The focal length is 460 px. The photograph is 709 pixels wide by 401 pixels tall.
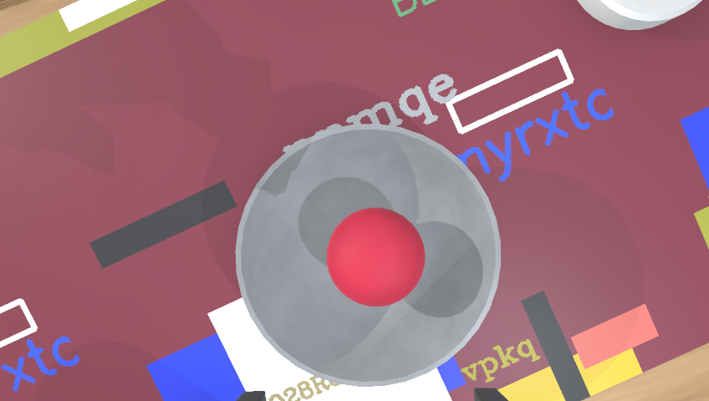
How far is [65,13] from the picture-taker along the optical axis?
0.287m

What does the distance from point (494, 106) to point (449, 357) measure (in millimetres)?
157

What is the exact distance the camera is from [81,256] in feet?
0.971

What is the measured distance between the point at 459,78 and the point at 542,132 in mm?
64

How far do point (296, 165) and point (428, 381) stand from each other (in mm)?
168

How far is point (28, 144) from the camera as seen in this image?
0.292 m

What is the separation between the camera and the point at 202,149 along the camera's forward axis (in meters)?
0.293

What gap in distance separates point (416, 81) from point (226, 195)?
14.2 centimetres

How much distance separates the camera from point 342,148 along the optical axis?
0.870ft

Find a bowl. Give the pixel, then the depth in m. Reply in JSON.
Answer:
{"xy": [305, 226], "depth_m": 0.291}

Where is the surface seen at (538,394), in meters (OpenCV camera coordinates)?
(0.123, 0.129, 0.305)

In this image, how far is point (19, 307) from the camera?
0.976 ft

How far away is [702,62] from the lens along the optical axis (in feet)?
0.965

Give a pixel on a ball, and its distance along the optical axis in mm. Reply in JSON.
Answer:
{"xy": [375, 256], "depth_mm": 237}

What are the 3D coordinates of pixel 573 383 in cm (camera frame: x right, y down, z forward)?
(14.6, 12.2, 30.5)

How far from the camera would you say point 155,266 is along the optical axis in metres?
0.297
